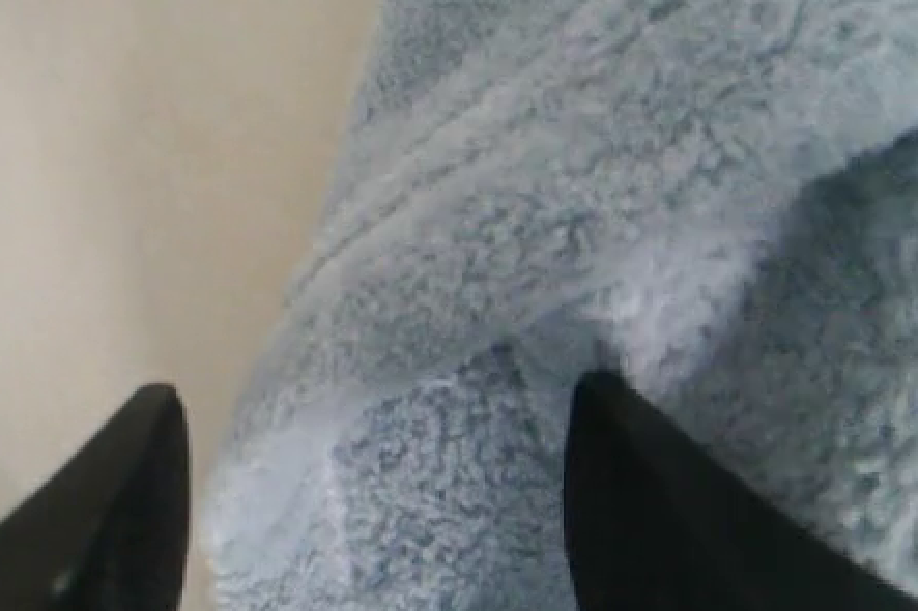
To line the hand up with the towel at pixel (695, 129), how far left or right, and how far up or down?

right: 2.8 cm / up: 4.5 cm

